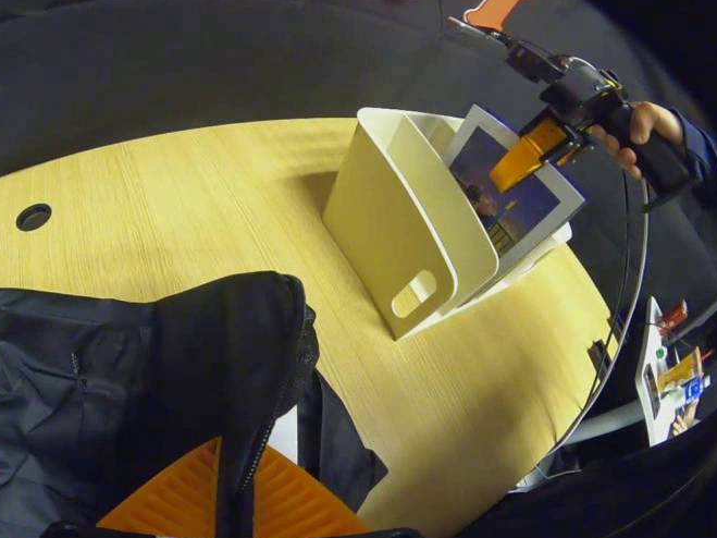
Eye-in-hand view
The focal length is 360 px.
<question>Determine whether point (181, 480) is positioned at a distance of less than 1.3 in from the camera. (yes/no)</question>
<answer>No</answer>
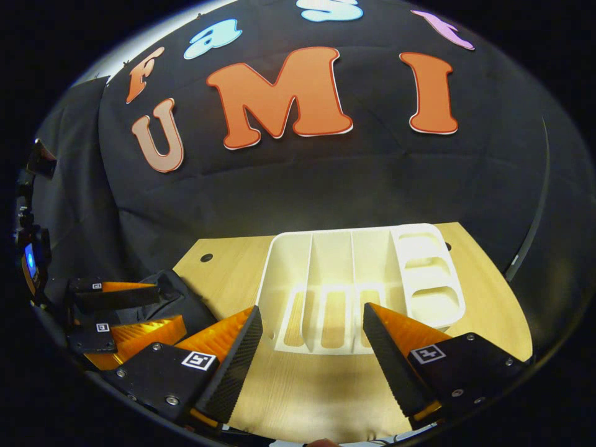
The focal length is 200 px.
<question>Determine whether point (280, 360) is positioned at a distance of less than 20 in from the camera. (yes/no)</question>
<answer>Yes</answer>
